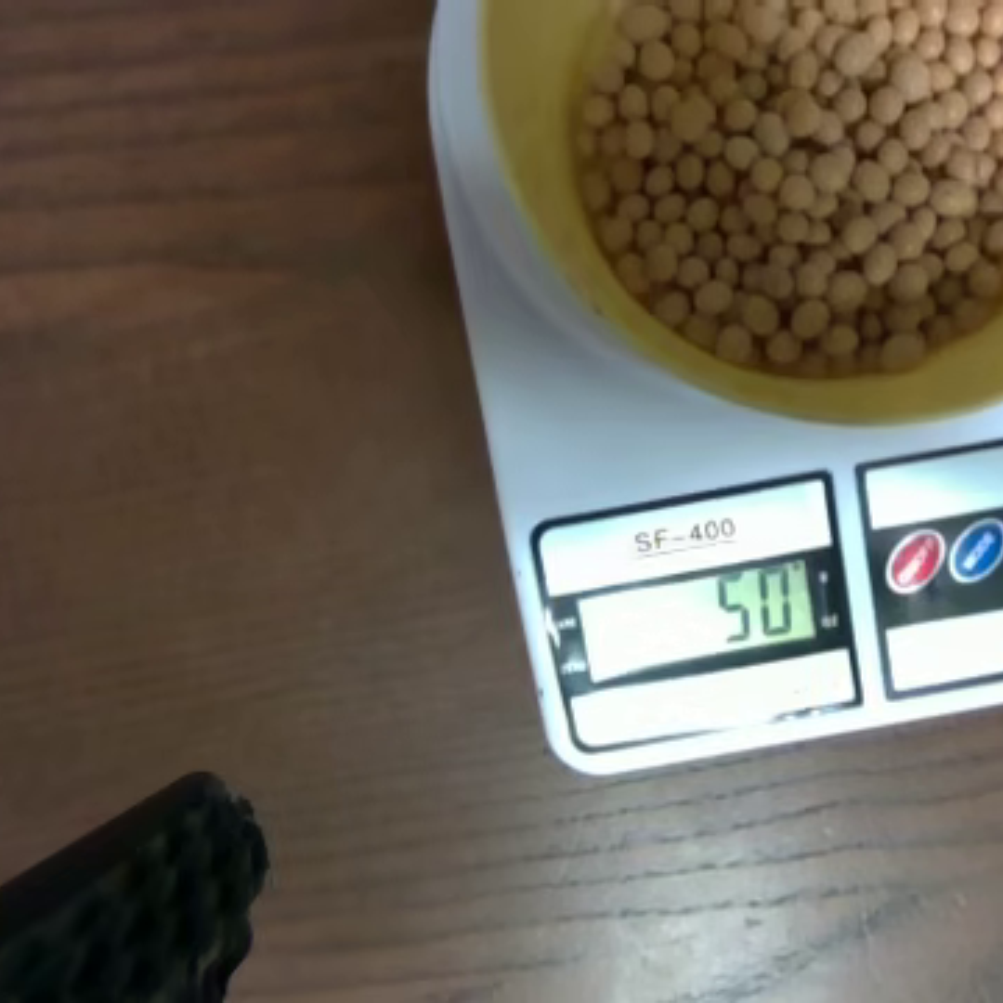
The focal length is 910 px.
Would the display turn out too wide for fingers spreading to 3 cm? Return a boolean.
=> False
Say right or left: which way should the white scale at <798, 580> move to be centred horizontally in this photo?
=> Left.
